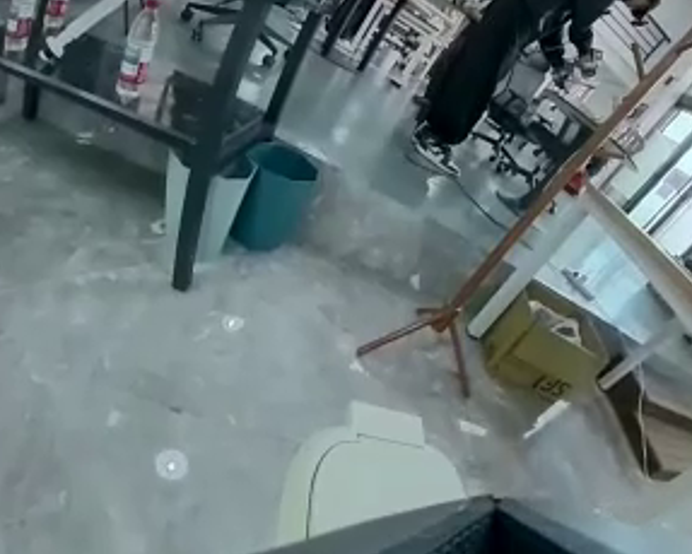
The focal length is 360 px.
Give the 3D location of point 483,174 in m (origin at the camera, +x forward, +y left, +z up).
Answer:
(2.477, -0.942, 0.766)

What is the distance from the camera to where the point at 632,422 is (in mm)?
1314

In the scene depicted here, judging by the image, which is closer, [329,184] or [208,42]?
[329,184]

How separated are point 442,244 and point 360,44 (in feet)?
11.931

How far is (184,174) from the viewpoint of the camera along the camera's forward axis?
0.934 metres

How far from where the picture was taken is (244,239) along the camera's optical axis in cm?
124.1

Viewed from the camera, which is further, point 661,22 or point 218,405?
point 661,22

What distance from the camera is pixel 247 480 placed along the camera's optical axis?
71.4 cm

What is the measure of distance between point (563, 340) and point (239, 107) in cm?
132.2

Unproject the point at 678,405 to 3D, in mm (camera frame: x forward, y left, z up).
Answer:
(1354, -1782, -714)

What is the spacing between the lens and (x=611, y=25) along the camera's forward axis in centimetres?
427.6

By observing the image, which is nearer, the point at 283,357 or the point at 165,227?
the point at 283,357

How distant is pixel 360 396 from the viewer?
0.986 m

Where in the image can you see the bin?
(365, 482)

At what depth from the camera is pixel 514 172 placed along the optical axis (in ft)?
10.022

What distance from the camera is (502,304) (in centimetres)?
132.0

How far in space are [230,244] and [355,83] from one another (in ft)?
6.336

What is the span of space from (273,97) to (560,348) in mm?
1277
